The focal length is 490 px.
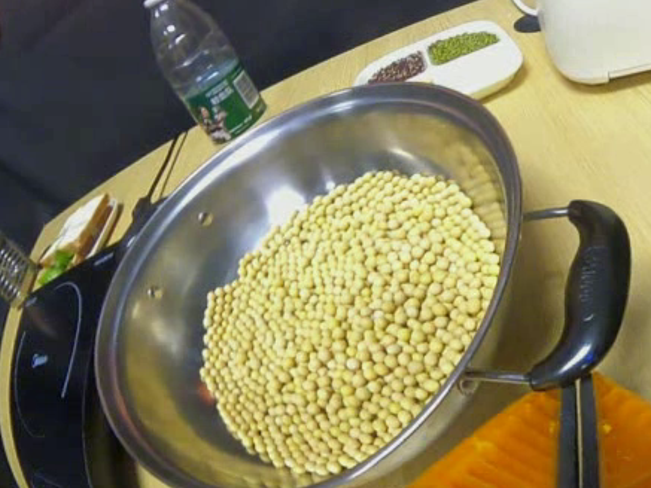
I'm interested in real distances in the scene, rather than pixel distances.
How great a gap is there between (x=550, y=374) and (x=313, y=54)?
2.118 ft

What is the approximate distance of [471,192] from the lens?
24.3cm

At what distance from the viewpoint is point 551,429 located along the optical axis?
104 millimetres

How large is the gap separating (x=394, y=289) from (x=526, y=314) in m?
0.07

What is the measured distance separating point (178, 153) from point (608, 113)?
52.7cm

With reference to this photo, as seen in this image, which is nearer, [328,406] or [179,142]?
[328,406]

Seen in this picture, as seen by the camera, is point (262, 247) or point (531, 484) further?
point (262, 247)

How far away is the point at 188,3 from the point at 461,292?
0.32 meters

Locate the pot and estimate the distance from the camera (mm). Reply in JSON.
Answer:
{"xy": [318, 296], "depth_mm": 267}

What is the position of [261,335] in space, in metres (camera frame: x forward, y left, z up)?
(0.275, 0.041, -0.059)

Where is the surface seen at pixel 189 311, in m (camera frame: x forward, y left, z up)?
(0.318, 0.098, -0.052)

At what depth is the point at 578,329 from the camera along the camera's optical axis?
0.12m

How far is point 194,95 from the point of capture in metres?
0.36

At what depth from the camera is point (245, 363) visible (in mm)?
270

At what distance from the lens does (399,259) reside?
247 mm

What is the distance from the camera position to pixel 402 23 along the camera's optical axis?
1.985 feet

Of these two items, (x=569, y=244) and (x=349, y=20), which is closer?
(x=569, y=244)

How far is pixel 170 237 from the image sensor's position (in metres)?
0.33
